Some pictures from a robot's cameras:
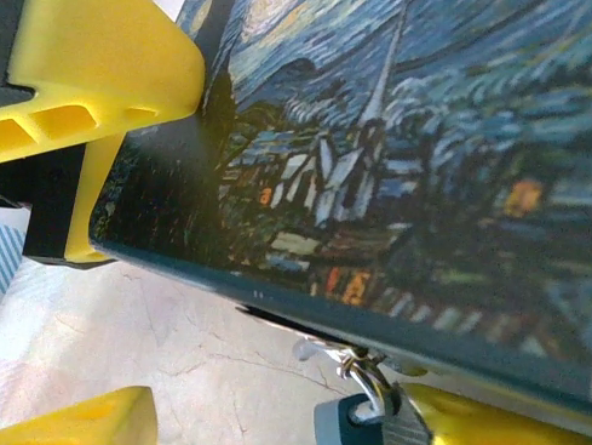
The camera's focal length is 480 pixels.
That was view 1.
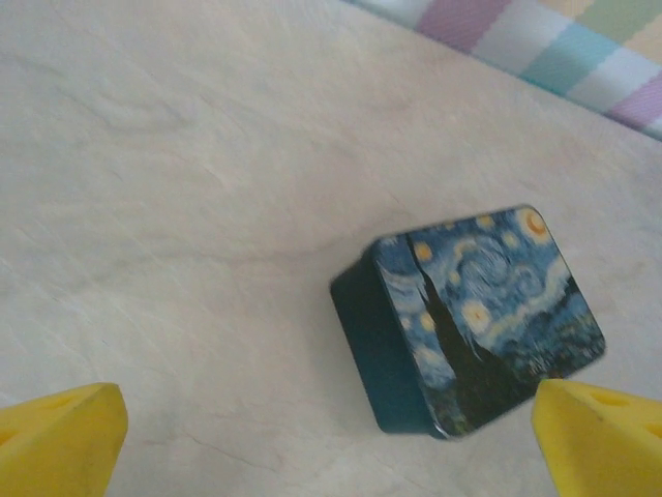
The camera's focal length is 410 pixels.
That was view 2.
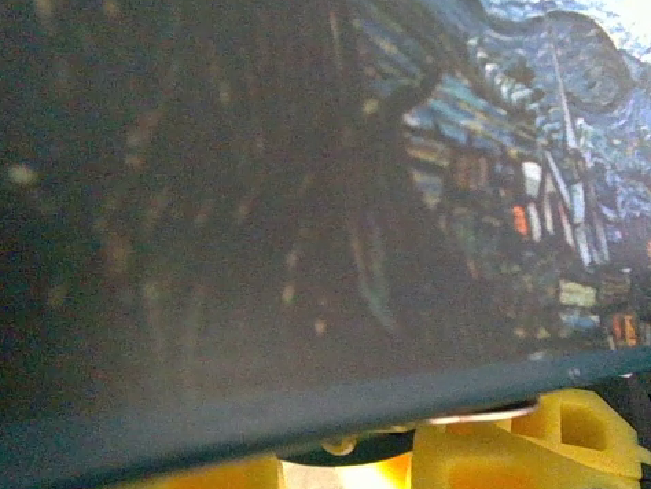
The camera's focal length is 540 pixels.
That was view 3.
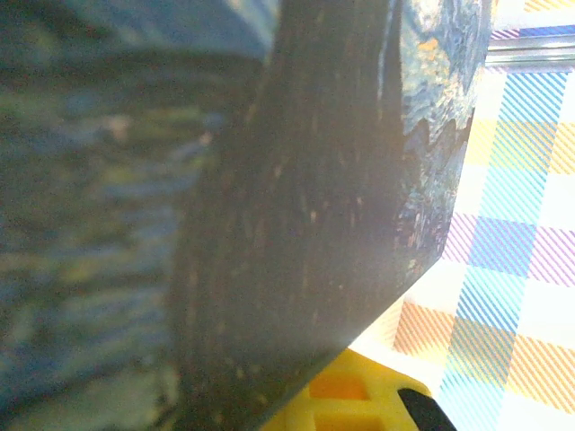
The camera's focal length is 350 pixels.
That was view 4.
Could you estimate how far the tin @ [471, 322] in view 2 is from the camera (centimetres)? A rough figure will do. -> 26
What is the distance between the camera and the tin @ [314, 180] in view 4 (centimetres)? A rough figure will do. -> 6
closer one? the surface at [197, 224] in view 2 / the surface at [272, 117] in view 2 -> surface at [197, 224] in view 2
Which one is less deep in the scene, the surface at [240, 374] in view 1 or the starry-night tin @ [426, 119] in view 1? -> starry-night tin @ [426, 119] in view 1
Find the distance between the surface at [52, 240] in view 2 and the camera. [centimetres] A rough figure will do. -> 26
